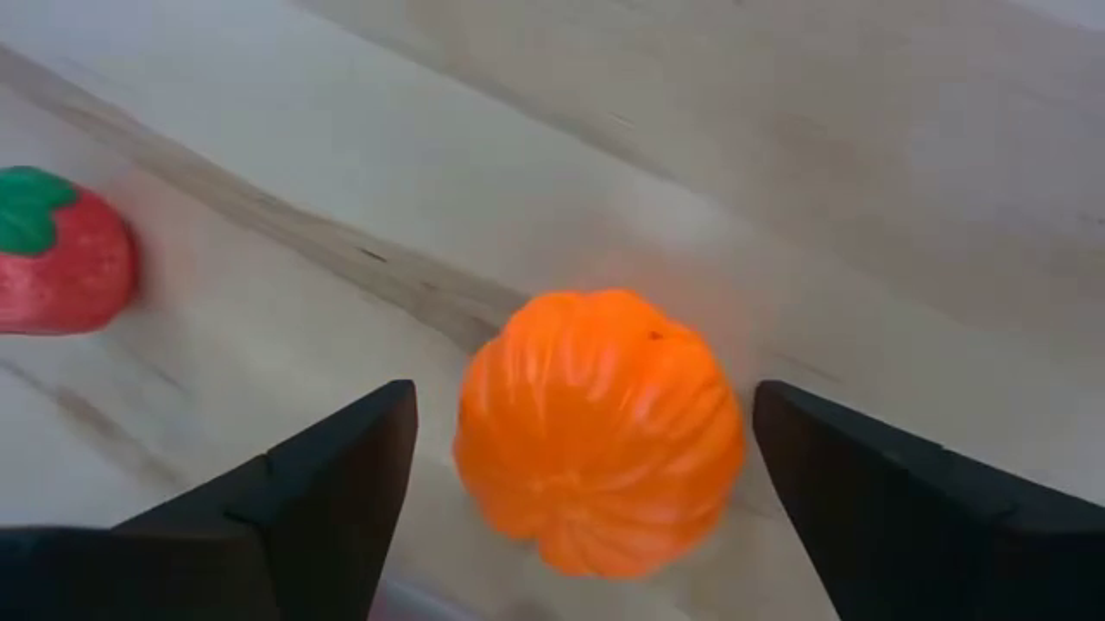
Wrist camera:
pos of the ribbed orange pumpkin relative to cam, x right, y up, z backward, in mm [8, -21, -89]
